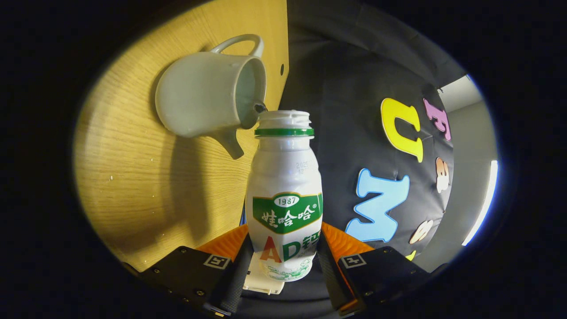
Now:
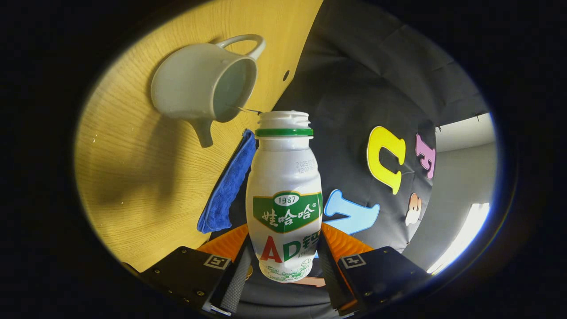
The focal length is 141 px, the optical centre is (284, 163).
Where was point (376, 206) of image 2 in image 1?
[406, 178]
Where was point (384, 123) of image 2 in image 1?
[390, 95]
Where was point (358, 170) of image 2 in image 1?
[380, 144]
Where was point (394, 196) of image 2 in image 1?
[420, 165]
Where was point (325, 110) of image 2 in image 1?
[330, 95]
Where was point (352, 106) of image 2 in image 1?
[354, 84]
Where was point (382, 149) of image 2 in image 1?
[396, 119]
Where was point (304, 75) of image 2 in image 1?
[298, 65]
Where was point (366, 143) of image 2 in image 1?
[380, 116]
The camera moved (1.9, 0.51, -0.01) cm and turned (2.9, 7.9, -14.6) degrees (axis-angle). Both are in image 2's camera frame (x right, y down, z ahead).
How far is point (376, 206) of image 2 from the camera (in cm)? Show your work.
In image 1: (406, 178)
Lens distortion: too large to triangulate
Estimated depth: about 51.2 cm
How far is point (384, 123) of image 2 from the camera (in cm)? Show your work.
In image 1: (390, 95)
Lens distortion: too large to triangulate
Estimated depth: about 57.6 cm
